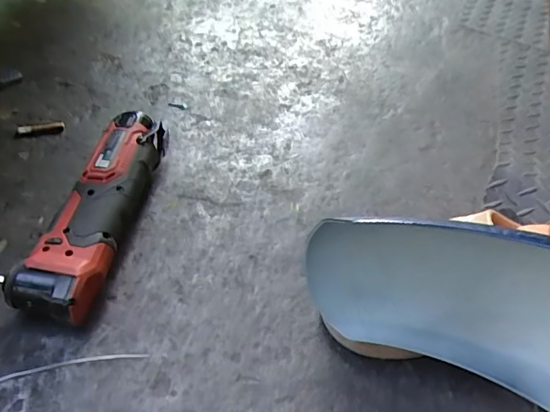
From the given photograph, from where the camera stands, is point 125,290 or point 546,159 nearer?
point 125,290

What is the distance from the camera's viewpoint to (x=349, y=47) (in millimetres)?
729

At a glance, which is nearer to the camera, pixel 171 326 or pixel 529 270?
pixel 529 270

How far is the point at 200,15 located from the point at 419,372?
0.598m

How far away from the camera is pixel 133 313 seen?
1.303 ft

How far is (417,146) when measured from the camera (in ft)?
1.945

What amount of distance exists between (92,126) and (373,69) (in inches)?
15.60

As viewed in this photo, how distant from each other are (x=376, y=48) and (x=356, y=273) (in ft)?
1.582

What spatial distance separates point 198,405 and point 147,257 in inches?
5.66

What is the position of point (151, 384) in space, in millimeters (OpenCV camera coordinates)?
(-94, 136, 363)

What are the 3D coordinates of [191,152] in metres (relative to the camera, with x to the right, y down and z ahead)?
(-0.093, -0.059, 0.531)

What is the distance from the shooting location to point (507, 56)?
768 millimetres

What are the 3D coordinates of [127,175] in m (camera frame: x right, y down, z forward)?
(-0.137, -0.029, 0.444)

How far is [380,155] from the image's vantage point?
1.871ft

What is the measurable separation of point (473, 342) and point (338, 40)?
20.79 inches

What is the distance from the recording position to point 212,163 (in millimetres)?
522

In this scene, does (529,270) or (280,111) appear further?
(280,111)

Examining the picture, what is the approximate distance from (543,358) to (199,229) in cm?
29.6

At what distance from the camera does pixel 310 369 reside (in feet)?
1.271

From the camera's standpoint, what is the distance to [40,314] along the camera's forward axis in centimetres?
38.3

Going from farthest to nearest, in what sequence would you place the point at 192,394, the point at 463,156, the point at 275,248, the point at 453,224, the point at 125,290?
the point at 463,156 → the point at 275,248 → the point at 125,290 → the point at 192,394 → the point at 453,224

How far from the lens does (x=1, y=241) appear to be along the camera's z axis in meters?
0.429

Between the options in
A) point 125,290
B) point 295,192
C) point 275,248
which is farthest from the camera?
point 295,192
